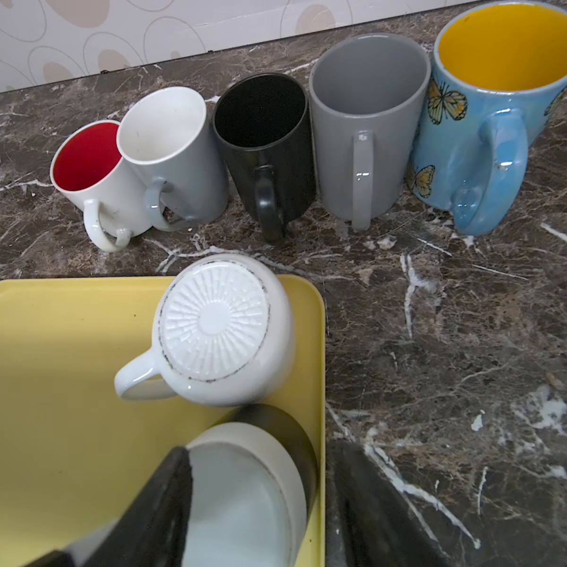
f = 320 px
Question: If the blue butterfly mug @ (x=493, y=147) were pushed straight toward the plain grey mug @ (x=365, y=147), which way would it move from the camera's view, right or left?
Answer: left

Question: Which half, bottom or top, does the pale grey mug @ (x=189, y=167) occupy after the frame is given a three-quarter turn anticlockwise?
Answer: top

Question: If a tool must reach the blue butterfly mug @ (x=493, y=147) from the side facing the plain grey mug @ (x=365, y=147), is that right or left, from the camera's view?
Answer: left

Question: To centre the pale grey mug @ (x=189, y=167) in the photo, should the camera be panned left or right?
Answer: left

